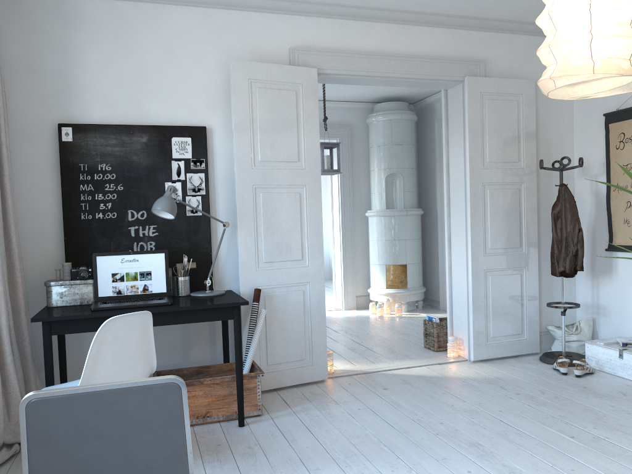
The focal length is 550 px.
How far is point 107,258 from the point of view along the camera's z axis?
3.35 metres

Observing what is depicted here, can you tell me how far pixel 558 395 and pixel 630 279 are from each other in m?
1.37

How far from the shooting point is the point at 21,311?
326 centimetres

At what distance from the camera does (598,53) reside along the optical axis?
5.17ft

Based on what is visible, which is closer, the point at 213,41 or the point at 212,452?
the point at 212,452

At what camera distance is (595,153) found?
15.2ft

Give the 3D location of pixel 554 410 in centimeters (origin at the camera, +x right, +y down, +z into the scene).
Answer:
(147, 101, 338)

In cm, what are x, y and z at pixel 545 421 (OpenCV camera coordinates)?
(134, 102, 320)

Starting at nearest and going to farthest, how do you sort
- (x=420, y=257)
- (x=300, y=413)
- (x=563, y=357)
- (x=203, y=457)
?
(x=203, y=457) → (x=300, y=413) → (x=563, y=357) → (x=420, y=257)

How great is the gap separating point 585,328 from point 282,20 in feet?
11.6

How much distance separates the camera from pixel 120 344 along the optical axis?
253 cm

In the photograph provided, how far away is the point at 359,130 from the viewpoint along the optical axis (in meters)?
7.49

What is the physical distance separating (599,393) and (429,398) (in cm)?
114

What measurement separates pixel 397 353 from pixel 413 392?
1.11 metres

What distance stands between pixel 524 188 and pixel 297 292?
2.17 metres

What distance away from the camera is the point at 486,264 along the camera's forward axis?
179 inches

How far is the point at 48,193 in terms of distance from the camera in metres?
3.59

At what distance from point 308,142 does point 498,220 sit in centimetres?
176

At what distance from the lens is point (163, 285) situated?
3.46 meters

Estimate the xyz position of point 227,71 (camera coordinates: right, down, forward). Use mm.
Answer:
(-634, -1259, 3918)

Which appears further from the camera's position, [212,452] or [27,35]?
[27,35]

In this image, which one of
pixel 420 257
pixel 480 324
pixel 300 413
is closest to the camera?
pixel 300 413

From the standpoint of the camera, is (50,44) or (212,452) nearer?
(212,452)
